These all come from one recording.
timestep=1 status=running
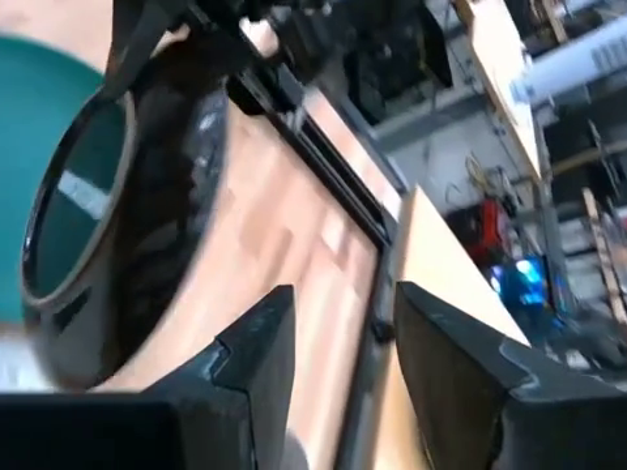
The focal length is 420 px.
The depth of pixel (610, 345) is 2952 mm.
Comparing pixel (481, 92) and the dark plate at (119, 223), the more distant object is pixel (481, 92).
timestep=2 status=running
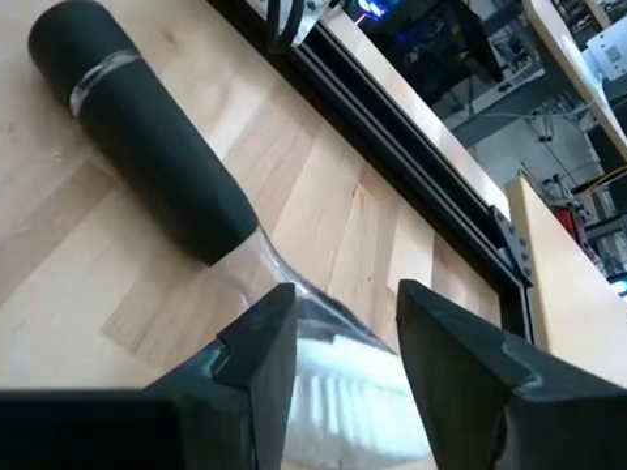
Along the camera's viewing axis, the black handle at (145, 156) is 165 mm out.
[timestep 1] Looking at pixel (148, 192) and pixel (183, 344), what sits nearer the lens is pixel (148, 192).
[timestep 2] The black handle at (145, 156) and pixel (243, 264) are 66 mm apart.
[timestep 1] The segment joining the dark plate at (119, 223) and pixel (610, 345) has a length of 3586 mm.
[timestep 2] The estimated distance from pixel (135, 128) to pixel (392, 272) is 184 mm.
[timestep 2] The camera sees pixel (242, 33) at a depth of 285 mm.
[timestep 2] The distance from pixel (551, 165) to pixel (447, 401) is 4703 mm.
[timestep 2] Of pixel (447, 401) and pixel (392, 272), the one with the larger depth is pixel (392, 272).
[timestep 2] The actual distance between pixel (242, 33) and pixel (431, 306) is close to 260 mm.
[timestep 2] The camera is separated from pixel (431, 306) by 87 mm.
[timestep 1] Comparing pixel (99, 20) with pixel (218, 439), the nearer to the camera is pixel (218, 439).
